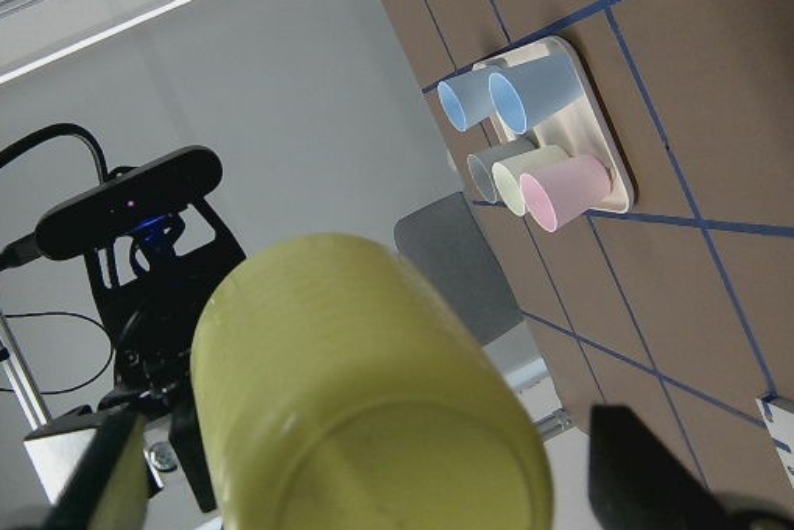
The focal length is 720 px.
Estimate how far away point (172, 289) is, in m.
0.299
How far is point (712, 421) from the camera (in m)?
0.881
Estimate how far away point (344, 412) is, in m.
0.123
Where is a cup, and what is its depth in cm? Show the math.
Location: (559, 190)
Opposite edges: (527, 206), (610, 178)
Apparent size = sqrt((610 - 527)^2 + (206 - 178)^2) = 88 px
Real size: about 10.1 cm
Depth = focal length * real size / apparent size = 720 * 10.1 / 88 = 82.6 cm
